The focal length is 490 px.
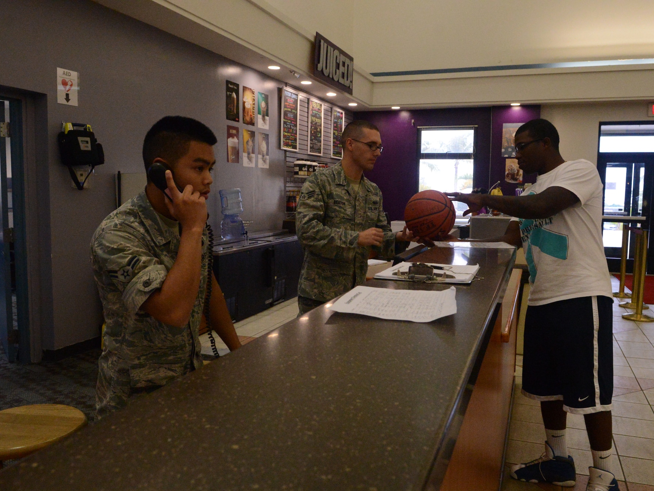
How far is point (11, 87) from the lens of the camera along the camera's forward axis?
3879 millimetres

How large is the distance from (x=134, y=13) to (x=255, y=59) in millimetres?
1860

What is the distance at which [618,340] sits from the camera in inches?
210

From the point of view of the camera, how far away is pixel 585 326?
220 cm

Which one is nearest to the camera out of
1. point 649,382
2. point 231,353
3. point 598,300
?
point 231,353

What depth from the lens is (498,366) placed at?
7.82ft

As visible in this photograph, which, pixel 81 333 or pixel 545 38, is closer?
pixel 81 333

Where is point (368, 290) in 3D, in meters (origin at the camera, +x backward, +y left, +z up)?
(-1.79, -0.15, -0.16)

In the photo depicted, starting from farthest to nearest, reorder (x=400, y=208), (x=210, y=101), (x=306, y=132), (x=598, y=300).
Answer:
(x=400, y=208)
(x=306, y=132)
(x=210, y=101)
(x=598, y=300)

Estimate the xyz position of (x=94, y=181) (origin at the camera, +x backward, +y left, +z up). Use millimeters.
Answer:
(-4573, 2149, 588)

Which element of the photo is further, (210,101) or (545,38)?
(545,38)

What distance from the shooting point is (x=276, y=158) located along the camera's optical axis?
7.58 metres

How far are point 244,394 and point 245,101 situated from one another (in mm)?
6297

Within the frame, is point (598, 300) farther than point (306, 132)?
No

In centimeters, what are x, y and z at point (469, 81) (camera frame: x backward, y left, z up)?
(-945, -276, 317)

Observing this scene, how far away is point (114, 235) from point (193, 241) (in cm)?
23

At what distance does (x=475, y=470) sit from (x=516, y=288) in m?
1.92

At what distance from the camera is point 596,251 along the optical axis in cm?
224

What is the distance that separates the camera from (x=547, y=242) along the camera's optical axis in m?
2.31

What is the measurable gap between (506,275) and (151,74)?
4297 mm

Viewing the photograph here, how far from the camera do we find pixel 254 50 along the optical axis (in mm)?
5902

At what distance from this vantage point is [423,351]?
1.16m

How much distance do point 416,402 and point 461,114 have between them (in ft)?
32.5
